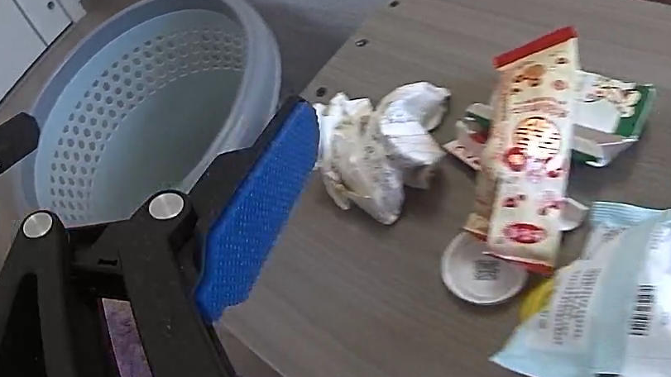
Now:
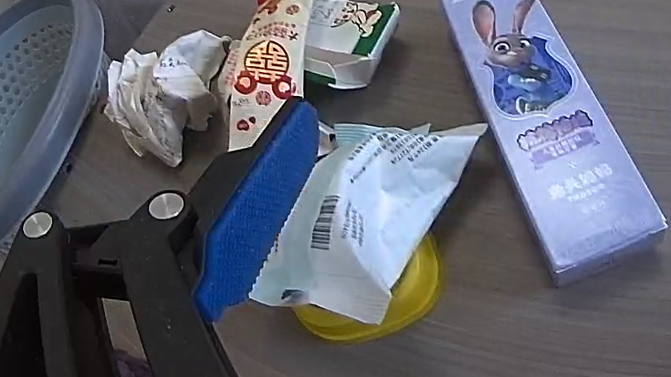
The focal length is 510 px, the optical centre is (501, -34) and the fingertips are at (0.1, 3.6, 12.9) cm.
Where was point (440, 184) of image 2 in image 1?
out of view
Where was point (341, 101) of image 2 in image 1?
[582, 174]
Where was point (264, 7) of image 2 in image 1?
[515, 73]
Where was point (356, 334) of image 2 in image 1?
out of view
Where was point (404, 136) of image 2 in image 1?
out of view
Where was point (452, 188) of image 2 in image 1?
out of view
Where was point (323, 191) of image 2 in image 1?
[633, 279]
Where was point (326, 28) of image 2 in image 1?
[581, 103]
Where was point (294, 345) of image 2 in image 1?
out of view
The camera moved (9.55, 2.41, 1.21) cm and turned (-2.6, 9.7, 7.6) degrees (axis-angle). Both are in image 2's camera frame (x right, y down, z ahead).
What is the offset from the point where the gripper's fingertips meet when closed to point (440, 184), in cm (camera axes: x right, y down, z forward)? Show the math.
Same point in image 1: out of view, so can't triangulate
Depth ≈ 18.4 cm
Right of the camera ≈ -2.4 cm
Down from the camera ≈ 8.5 cm
From the fingertips = (right, down, depth) − fingertips = (-2.4, 8.5, 18.4) − (0.1, 3.6, 12.9) = (-2.5, 4.9, 5.5) cm
Between the fingers? no
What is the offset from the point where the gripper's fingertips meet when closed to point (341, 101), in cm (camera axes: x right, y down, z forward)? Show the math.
Same point in image 1: (582, 174)
Lens distortion: too large to triangulate
Depth ≈ 24.8 cm
Right of the camera ≈ -8.3 cm
Down from the camera ≈ 7.0 cm
From the fingertips = (right, down, depth) − fingertips = (-8.3, 7.0, 24.8) − (0.1, 3.6, 12.9) = (-8.4, 3.4, 11.9) cm
Between the fingers? no
